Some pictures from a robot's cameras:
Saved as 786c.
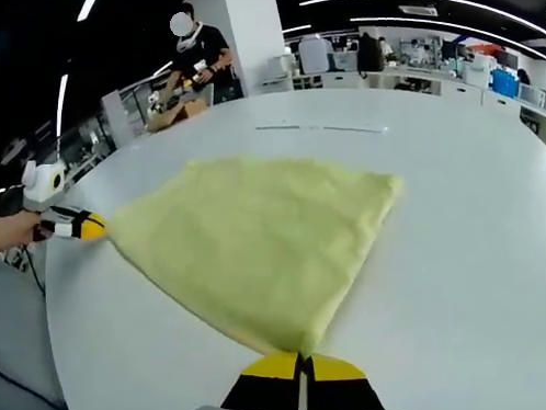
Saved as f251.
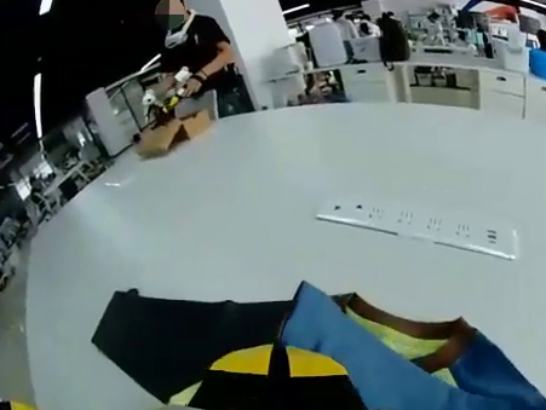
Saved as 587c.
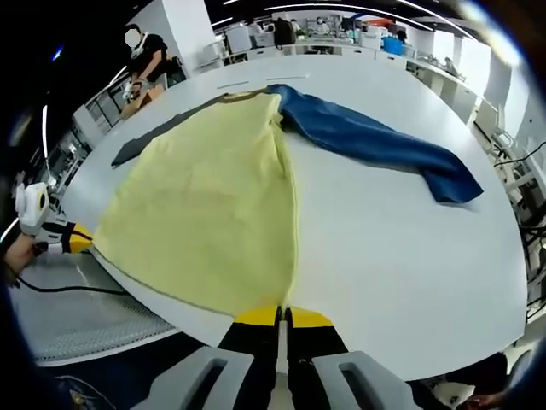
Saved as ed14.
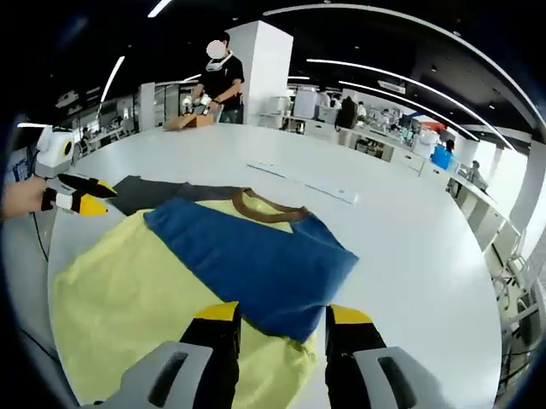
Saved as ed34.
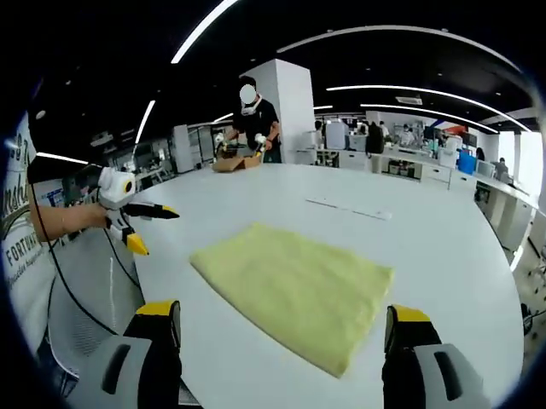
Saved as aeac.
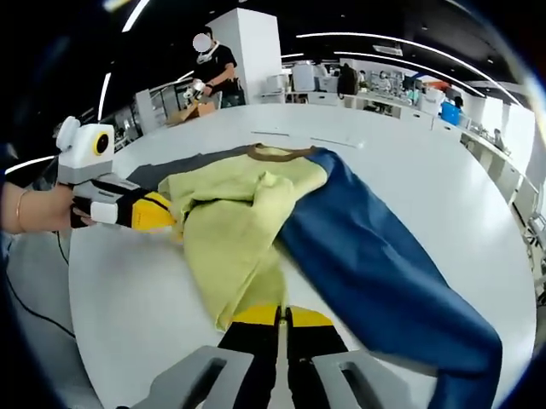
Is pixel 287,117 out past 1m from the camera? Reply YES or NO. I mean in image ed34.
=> YES
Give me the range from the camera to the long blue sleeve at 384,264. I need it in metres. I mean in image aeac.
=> 0.129m
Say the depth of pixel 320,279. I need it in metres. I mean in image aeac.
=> 0.134m
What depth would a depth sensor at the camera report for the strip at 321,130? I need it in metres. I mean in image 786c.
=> 0.430m
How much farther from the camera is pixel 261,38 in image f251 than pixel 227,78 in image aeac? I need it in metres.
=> 1.189m
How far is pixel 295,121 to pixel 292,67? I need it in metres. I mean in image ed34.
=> 1.087m
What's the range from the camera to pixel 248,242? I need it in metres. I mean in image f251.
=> 0.381m
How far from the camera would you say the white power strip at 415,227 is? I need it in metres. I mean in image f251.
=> 0.300m
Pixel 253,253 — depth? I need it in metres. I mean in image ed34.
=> 0.379m
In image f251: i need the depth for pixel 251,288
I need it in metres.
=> 0.305m
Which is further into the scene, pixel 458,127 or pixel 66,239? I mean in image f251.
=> Pixel 66,239
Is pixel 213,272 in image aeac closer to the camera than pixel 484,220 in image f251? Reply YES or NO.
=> YES
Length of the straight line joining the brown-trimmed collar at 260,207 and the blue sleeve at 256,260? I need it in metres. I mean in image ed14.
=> 0.112m
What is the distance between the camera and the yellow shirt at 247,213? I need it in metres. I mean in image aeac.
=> 0.149m
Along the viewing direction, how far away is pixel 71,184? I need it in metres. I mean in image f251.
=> 3.687m
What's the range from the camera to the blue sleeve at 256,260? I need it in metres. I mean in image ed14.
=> 0.210m
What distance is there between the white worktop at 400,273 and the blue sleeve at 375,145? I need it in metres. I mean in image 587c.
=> 0.145m
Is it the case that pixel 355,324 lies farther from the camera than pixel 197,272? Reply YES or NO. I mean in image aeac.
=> NO
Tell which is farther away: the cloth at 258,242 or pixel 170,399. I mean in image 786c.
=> The cloth at 258,242
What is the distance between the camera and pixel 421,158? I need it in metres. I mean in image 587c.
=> 0.157m
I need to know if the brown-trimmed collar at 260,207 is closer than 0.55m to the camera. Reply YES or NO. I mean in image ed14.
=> YES
